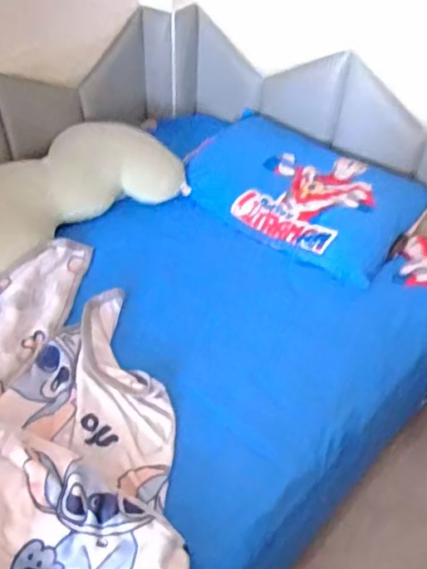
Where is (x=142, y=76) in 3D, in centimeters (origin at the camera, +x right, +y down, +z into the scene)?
(-19.8, -53.8, 162.1)

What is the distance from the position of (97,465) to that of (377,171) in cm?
95.4

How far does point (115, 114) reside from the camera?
1.613 meters

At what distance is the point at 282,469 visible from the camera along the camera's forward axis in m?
0.972

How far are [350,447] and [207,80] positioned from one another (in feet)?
3.564

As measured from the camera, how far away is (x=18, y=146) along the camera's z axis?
4.760 ft

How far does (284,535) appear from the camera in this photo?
37.99 inches

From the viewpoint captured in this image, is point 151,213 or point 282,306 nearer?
point 282,306

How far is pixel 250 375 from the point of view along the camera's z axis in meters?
1.115

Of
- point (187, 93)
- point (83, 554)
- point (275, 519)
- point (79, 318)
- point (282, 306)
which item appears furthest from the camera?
point (187, 93)

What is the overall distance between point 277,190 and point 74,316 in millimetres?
598

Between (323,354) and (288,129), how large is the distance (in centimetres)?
68.0

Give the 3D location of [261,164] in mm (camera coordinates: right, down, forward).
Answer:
(116, -290, 1516)

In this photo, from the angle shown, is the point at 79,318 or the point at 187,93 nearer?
the point at 79,318

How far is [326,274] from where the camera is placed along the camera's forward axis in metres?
1.310

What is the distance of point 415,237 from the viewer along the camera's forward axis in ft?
4.530

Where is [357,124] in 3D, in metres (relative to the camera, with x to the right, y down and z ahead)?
(0.341, -0.367, 1.479)

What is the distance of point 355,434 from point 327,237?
473 mm

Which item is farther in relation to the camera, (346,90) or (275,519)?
(346,90)

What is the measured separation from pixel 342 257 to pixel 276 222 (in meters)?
0.184

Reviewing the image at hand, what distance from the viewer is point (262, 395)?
108.4cm

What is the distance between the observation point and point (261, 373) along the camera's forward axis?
1120 millimetres

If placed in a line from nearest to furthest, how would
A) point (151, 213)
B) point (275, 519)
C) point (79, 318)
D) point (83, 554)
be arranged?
point (83, 554)
point (275, 519)
point (79, 318)
point (151, 213)
